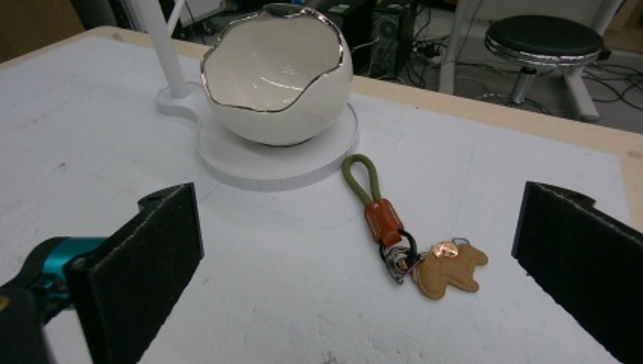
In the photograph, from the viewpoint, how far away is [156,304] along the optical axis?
0.228ft

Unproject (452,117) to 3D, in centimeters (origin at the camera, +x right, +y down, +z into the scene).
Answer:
(14.9, -7.2, 37.2)

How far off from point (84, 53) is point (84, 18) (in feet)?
5.518

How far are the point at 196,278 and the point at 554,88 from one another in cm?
219.8

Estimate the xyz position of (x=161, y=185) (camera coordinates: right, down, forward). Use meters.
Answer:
(-0.149, 0.004, 0.307)

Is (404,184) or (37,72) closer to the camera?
(404,184)

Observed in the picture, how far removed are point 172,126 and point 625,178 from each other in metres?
0.466

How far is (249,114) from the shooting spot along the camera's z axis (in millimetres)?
263

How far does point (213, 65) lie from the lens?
30.6cm

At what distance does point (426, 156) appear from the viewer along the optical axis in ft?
1.068

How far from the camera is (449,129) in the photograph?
0.357 m

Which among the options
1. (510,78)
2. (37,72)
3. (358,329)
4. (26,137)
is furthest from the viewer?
(510,78)

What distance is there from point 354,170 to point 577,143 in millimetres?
253

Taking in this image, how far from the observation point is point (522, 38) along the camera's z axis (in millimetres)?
1069

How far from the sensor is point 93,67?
0.495 metres

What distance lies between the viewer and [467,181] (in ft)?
0.984

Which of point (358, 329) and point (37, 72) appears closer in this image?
point (358, 329)

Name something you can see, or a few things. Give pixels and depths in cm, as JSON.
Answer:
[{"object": "white egg-shaped bowl", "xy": [276, 79], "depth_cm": 35.0}, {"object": "keychain", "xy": [402, 234], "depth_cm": 23.9}]
